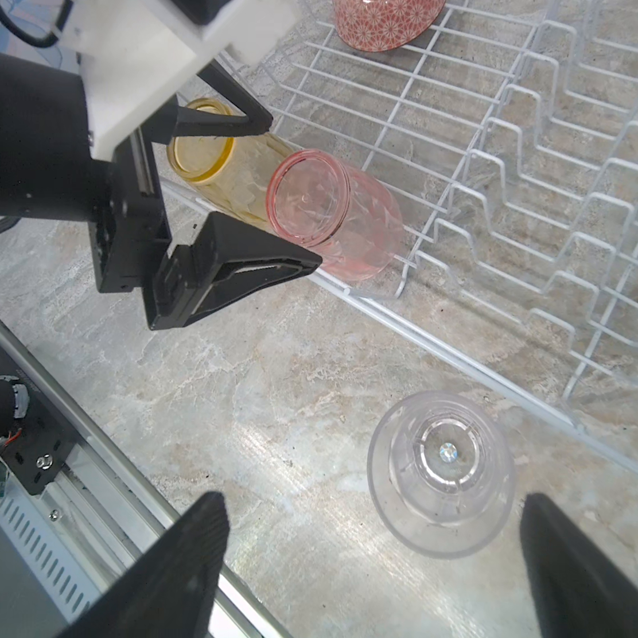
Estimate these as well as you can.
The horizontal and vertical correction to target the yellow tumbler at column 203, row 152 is 12 cm to the left and 5 cm up.
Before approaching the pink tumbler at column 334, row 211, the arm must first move 2 cm to the left and 2 cm up.
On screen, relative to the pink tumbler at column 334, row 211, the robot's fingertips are lower.
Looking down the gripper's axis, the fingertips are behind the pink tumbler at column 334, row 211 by 18 cm.
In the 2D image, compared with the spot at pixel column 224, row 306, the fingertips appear lower.
